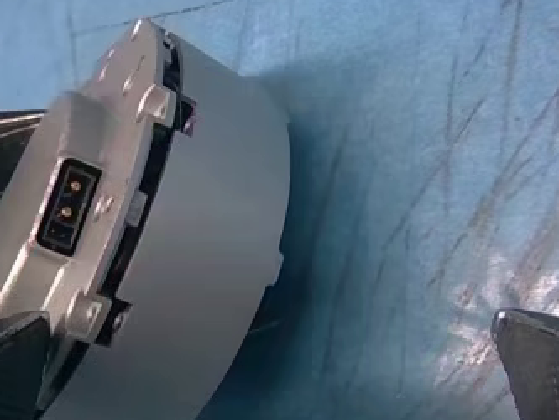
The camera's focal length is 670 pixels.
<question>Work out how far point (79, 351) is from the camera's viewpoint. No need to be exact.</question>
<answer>Roughly 10 centimeters from the viewpoint.</answer>
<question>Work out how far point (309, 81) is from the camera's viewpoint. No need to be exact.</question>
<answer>Roughly 16 centimeters from the viewpoint.</answer>
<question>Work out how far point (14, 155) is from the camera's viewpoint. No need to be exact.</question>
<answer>Roughly 15 centimeters from the viewpoint.</answer>
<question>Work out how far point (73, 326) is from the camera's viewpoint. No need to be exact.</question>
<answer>Roughly 10 centimeters from the viewpoint.</answer>
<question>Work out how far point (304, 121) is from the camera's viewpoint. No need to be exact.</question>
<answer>Roughly 16 centimeters from the viewpoint.</answer>
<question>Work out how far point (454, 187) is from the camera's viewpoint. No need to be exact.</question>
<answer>Roughly 13 centimeters from the viewpoint.</answer>
